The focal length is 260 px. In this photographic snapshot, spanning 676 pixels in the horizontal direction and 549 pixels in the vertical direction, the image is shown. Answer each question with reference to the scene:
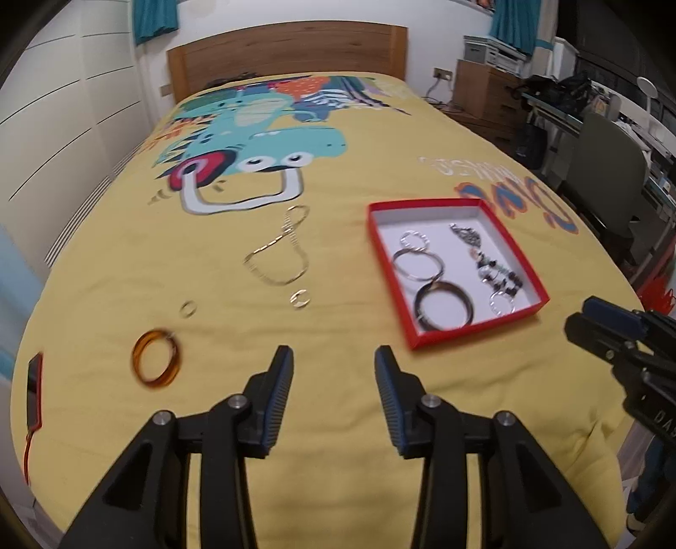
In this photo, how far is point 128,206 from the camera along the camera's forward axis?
1.526 feet

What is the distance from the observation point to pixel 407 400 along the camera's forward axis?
80 mm

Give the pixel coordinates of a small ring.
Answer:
(188, 308)

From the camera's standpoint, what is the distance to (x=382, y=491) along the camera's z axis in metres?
0.17

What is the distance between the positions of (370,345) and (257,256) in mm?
189

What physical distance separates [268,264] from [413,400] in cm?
28.4

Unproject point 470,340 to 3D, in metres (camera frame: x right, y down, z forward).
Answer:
(0.152, 0.063, 0.258)

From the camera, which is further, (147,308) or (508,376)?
(147,308)

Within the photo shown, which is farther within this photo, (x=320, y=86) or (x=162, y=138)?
(x=320, y=86)

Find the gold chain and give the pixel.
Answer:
[279, 254]

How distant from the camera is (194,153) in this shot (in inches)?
23.11

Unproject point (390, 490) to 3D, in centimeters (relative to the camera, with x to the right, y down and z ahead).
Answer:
(5.1, 18.5, 17.5)

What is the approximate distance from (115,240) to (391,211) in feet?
1.78

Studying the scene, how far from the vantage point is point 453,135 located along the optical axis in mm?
712

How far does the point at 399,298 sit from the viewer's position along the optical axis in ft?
0.90

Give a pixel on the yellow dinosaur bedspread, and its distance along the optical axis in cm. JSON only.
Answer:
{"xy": [338, 422], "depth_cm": 22.0}

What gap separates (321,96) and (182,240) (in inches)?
40.90

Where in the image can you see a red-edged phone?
[34, 387]

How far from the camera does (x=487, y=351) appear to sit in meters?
0.25

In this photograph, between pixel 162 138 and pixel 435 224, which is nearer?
pixel 435 224

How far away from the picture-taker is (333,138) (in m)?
0.60

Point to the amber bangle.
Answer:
[155,358]
